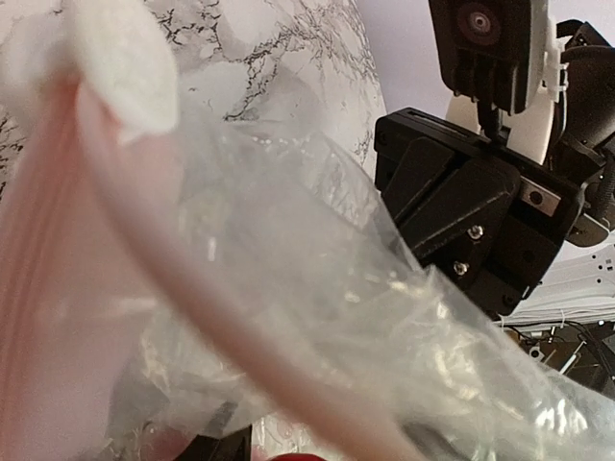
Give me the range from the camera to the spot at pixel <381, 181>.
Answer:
15.7 centimeters
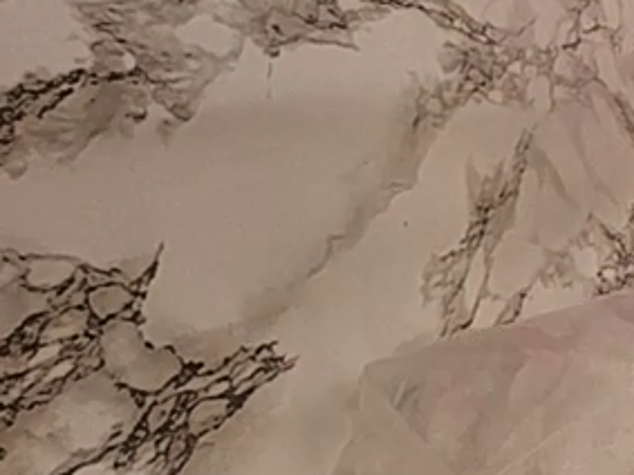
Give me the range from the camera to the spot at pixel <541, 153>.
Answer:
37.4 centimeters
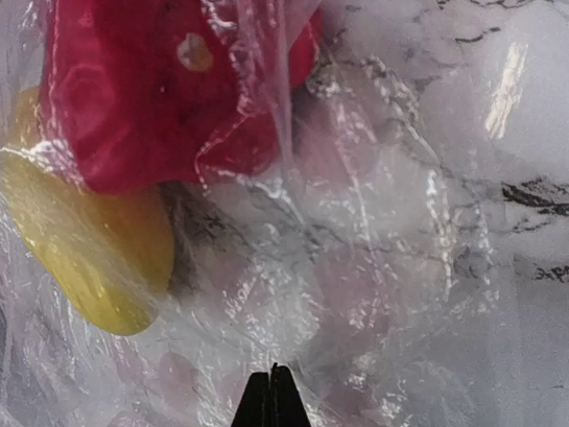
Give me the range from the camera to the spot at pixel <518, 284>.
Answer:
7.1 centimeters
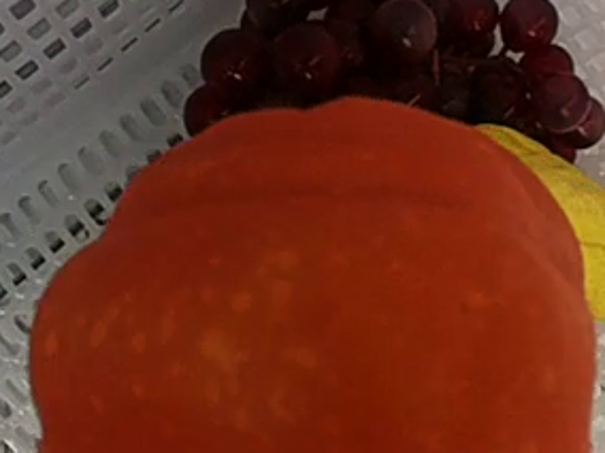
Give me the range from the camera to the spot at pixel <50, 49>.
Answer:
20.4 centimeters
